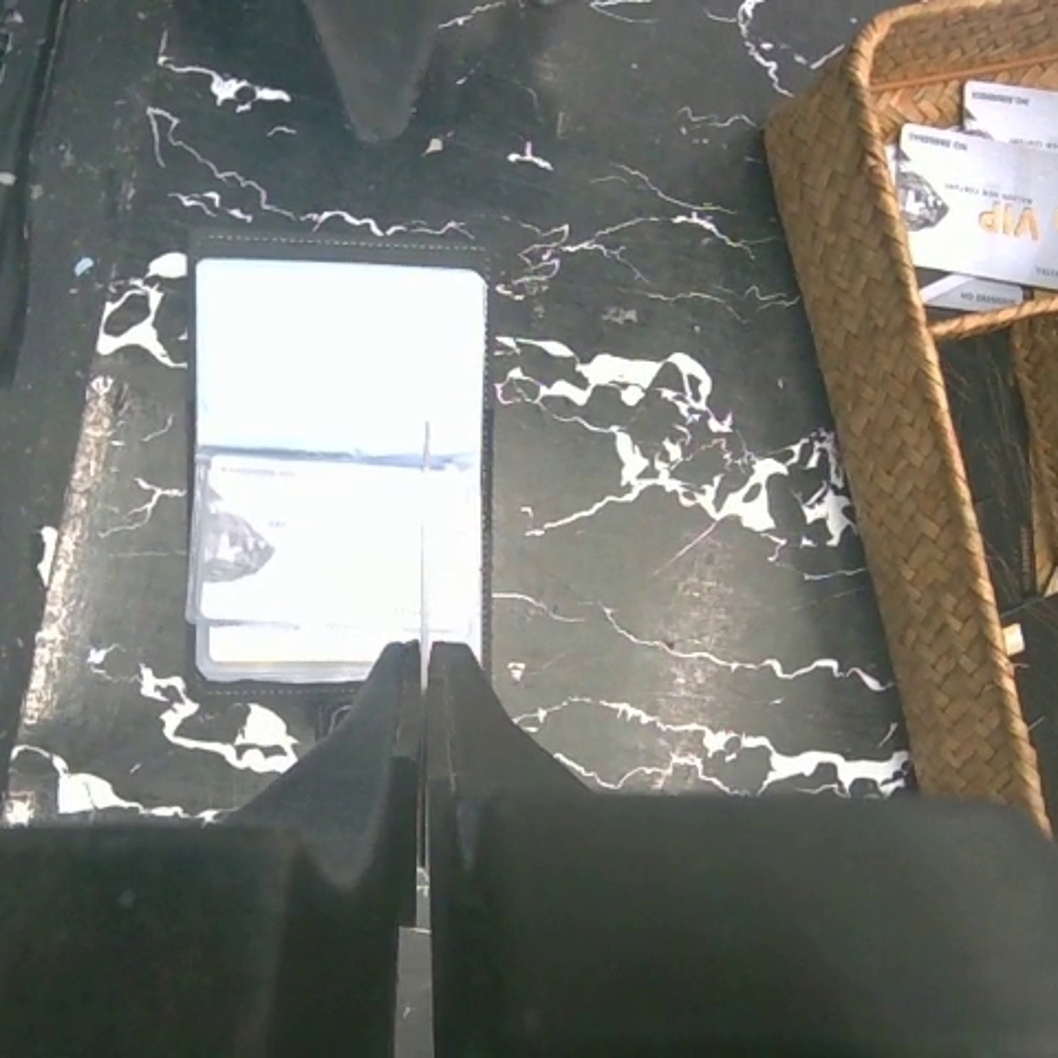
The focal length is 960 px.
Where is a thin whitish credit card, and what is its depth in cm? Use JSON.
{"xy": [992, 197], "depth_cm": 36.6}
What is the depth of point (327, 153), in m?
0.33
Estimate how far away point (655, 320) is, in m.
0.35
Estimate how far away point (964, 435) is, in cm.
36.5
